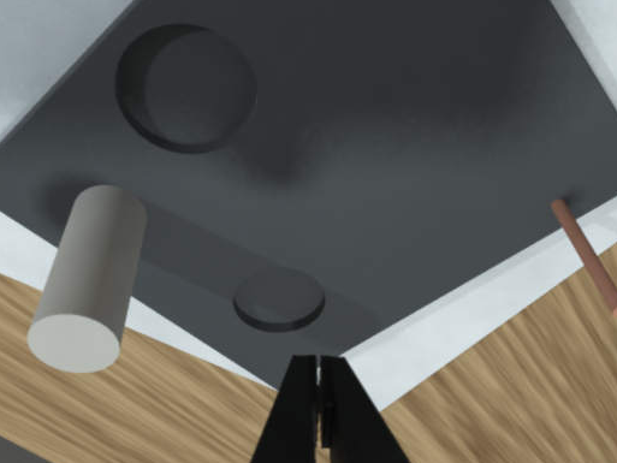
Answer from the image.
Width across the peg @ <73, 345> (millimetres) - 26 millimeters
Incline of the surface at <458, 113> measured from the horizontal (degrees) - 0 degrees
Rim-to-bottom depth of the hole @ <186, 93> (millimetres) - 6 millimeters
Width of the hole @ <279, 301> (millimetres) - 39 millimeters
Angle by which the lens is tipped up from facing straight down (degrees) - 40 degrees
